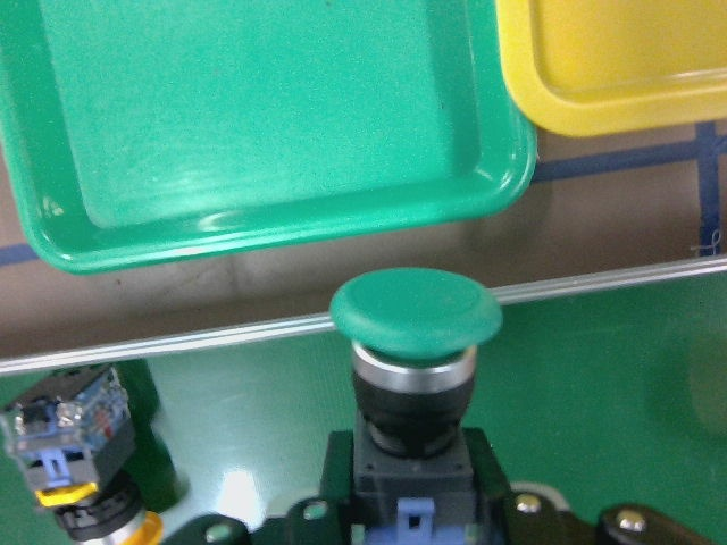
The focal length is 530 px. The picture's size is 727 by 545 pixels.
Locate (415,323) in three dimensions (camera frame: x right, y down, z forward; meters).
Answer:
(0.011, 0.012, 0.120)

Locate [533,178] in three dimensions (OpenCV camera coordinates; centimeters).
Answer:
(8.5, -4.8, 27.0)

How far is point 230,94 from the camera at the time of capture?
0.267m

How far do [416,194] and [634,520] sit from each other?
182 mm

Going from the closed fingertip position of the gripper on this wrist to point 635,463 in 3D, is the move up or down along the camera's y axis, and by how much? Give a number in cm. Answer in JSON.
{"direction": "down", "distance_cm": 2.2}

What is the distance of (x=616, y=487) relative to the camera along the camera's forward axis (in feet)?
0.721

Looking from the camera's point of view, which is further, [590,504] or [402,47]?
[402,47]

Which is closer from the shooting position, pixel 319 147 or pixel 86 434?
pixel 86 434

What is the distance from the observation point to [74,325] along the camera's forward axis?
29.0 cm

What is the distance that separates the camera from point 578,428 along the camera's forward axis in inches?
8.52

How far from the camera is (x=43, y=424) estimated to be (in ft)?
0.669

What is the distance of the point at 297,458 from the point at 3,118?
0.212 metres

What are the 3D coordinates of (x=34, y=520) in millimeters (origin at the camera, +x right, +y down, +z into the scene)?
(-148, 111, 234)

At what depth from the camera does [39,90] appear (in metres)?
0.264

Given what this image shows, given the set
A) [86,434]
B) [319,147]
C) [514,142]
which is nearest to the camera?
[86,434]

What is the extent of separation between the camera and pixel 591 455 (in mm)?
218

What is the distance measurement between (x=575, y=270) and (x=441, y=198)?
85 mm

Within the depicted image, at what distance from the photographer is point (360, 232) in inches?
9.96

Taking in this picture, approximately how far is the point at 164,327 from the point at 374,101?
16.5 cm

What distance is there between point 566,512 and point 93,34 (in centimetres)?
29.0

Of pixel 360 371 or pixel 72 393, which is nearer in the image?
pixel 360 371

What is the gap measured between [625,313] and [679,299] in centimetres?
2.2

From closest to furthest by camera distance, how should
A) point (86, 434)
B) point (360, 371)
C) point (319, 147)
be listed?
point (360, 371) → point (86, 434) → point (319, 147)

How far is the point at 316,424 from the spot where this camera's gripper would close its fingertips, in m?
0.070

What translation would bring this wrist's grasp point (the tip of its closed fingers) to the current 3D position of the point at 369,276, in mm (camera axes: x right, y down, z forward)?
(-11, -57, -12)

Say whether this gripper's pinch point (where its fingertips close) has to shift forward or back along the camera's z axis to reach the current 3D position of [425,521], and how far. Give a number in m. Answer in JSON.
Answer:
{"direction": "back", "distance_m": 0.035}

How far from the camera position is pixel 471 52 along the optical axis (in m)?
0.259
